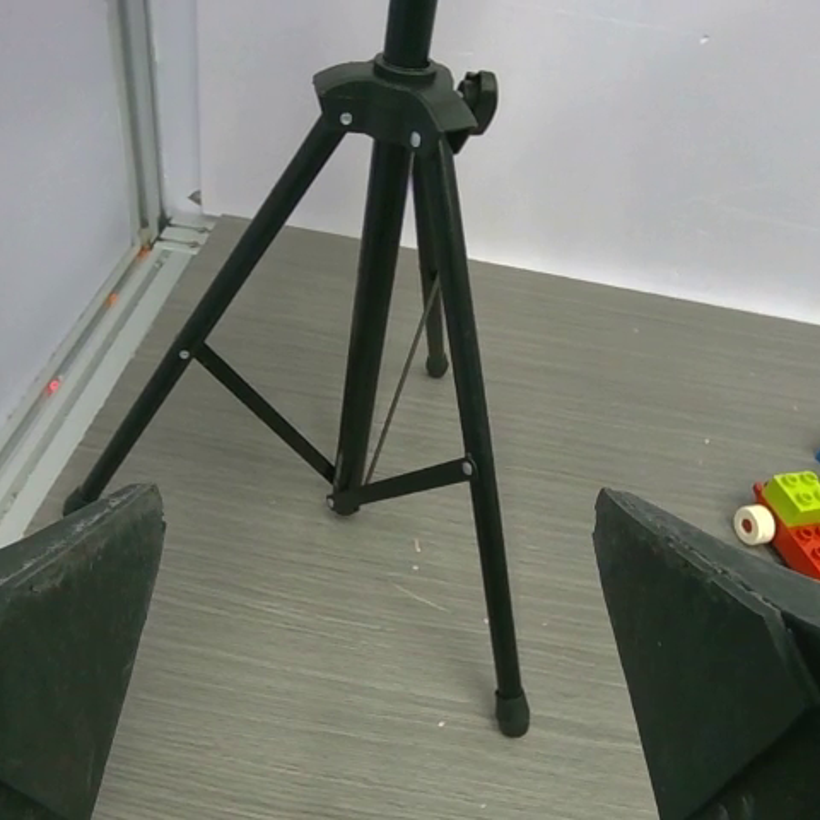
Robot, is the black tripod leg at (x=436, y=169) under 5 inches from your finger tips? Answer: No.
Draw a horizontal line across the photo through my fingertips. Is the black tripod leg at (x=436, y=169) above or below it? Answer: Above.
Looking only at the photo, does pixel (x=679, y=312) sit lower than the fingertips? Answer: No.
